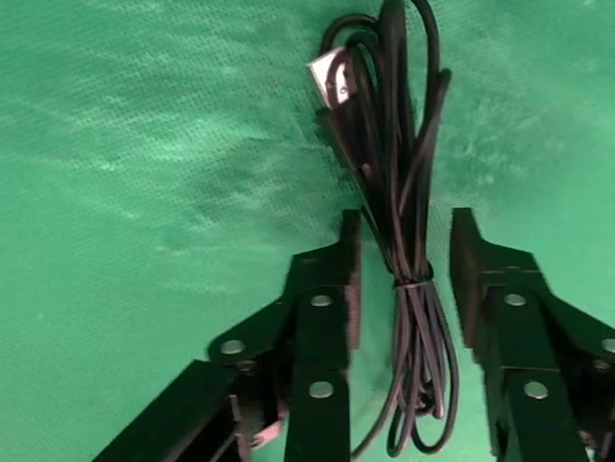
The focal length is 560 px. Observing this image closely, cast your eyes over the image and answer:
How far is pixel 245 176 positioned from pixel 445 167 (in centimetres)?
6.0

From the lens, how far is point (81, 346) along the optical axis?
177 millimetres

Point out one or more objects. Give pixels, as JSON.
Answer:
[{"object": "thin black wire", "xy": [393, 142]}]

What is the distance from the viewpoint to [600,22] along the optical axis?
157mm

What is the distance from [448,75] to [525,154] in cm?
4.0

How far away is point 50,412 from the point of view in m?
0.185

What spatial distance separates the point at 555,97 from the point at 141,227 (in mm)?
129

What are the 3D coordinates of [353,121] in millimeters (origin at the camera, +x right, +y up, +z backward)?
(12, 28, -146)

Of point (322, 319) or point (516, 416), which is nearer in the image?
point (516, 416)

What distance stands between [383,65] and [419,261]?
5.3 centimetres

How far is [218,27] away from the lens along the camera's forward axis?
147 mm

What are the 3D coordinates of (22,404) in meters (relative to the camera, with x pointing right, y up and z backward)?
(-0.086, -0.053, -0.182)

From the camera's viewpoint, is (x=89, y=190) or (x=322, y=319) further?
(x=89, y=190)

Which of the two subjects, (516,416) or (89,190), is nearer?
(516,416)

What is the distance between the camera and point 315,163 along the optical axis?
0.164 metres

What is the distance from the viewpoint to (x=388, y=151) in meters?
0.139

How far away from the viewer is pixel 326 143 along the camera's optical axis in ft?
0.530

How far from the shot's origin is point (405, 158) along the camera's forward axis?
14.0 cm
